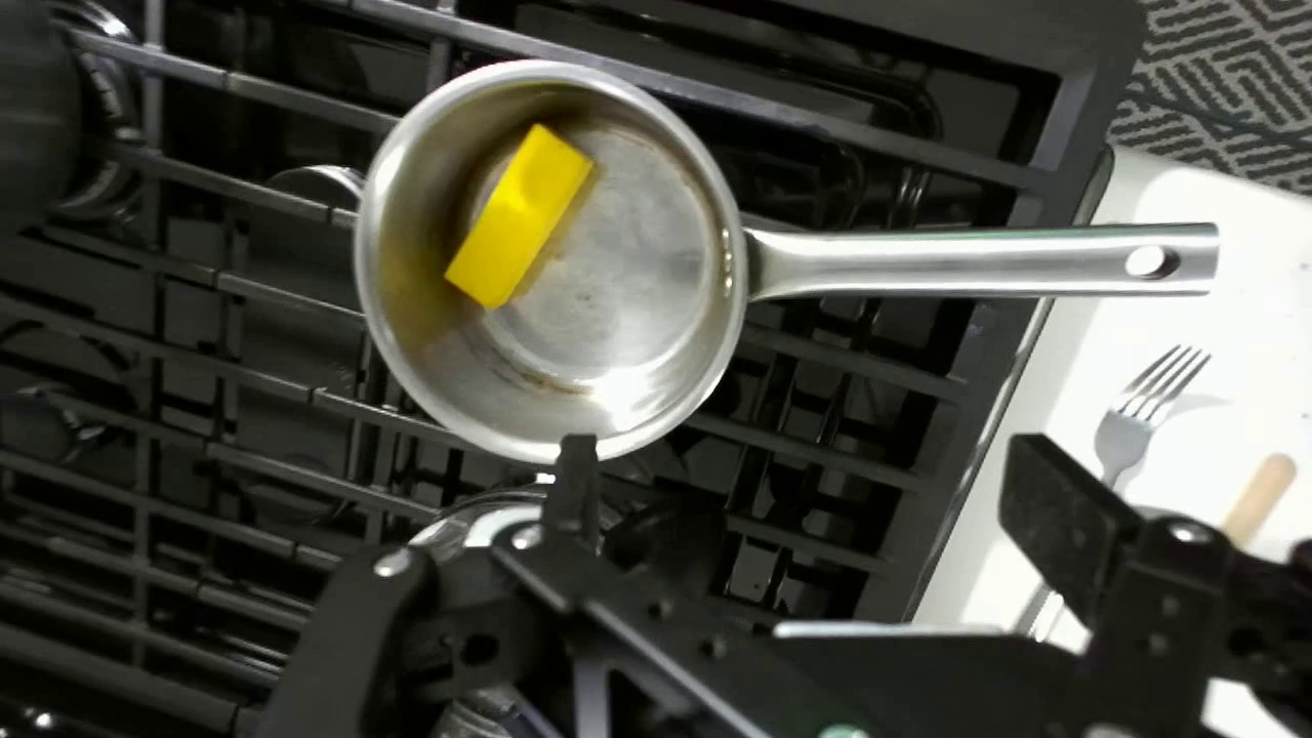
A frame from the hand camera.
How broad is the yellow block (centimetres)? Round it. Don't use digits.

Three centimetres

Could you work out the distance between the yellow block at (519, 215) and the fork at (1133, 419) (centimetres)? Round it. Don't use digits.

Thirty-four centimetres

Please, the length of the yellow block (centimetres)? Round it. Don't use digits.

Eight centimetres

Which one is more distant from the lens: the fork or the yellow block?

The fork

